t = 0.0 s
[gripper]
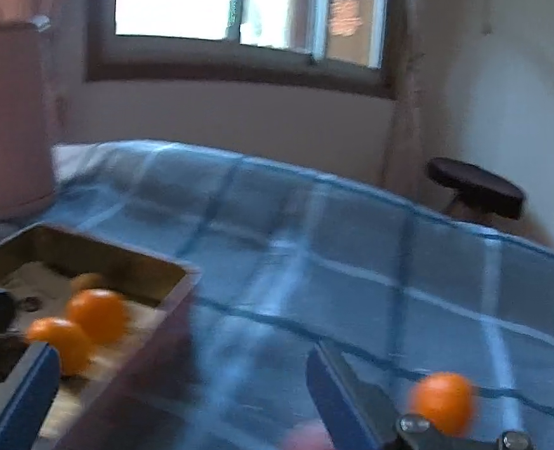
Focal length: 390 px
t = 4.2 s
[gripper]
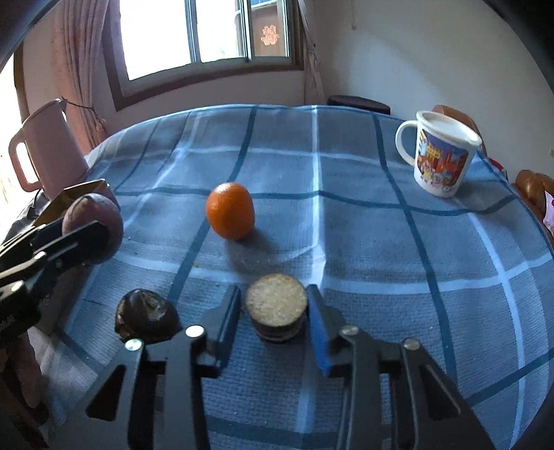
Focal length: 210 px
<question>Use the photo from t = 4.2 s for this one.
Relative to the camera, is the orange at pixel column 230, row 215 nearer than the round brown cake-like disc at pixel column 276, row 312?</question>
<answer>no</answer>
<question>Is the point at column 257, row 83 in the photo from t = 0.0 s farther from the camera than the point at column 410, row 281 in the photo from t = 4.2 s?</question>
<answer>yes</answer>
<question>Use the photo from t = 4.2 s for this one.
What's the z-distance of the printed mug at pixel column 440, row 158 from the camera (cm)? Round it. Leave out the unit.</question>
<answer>18</answer>
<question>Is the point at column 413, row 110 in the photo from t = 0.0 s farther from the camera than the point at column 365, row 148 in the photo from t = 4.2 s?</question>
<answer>yes</answer>
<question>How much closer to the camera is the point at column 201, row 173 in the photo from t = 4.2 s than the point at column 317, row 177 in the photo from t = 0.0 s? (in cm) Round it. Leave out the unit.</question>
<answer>18</answer>
